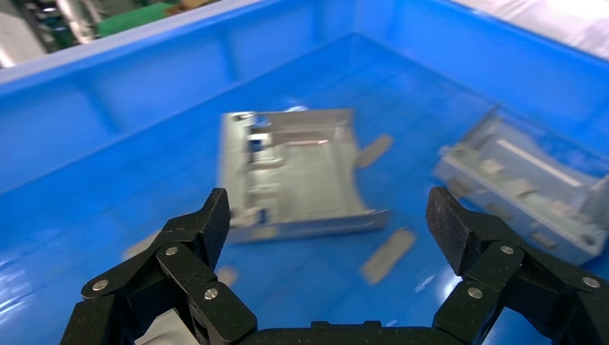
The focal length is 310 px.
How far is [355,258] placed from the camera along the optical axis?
251mm

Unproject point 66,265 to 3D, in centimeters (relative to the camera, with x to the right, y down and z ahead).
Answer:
(-19.0, 7.1, 24.6)

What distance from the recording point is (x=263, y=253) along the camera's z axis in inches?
10.00

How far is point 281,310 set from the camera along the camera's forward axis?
22.4cm

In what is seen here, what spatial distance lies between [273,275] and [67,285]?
6.15 inches

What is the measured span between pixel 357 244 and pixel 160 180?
0.20 m

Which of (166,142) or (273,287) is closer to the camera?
(273,287)

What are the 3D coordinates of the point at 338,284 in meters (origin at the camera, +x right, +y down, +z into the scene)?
(0.025, 0.082, 0.236)

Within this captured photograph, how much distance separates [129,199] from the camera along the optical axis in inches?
11.35

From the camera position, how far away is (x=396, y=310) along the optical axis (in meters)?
0.22

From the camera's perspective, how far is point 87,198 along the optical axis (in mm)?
290

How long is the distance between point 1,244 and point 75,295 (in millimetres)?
91

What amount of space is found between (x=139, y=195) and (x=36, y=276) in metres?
0.10

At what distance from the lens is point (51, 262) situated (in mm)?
247

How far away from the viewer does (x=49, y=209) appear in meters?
0.28

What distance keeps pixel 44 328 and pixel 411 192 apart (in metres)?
0.31

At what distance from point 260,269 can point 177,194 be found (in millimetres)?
112

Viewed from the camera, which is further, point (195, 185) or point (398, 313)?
point (195, 185)

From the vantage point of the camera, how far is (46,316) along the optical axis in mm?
221

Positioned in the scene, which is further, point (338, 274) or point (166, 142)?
point (166, 142)

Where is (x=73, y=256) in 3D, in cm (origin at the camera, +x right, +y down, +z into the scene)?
(-18.8, 6.5, 25.1)
